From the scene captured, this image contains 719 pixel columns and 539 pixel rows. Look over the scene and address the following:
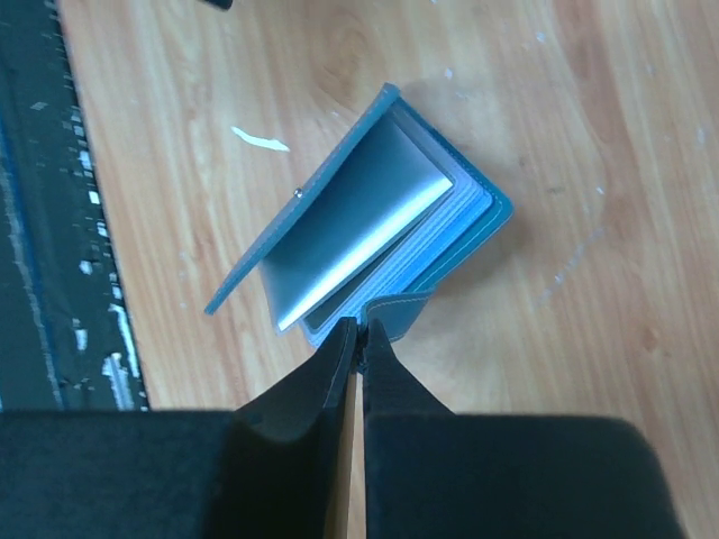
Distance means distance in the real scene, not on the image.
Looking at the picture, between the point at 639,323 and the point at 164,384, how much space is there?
9.66 inches

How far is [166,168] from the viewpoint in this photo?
0.271 metres

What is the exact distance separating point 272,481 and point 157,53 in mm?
281

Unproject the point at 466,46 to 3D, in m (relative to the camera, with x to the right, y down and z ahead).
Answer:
(0.047, -0.098, 0.209)

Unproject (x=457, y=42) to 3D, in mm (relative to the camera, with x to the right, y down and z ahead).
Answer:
(43, -100, 210)

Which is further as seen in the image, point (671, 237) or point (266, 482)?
point (671, 237)

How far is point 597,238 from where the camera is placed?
7.66 inches

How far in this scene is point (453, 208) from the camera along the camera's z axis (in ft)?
0.585

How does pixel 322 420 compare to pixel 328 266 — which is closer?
pixel 322 420

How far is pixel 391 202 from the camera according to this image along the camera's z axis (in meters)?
0.191

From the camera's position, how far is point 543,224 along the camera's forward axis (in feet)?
0.662

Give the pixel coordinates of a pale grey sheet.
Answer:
(357, 219)

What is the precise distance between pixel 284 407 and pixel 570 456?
57 mm

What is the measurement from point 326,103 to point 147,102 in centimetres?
11.0

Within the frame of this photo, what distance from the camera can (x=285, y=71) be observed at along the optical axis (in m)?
0.241

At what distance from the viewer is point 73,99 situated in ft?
0.961

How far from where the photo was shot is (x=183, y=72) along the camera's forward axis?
0.864 ft

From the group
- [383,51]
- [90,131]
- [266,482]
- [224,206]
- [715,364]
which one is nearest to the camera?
[266,482]
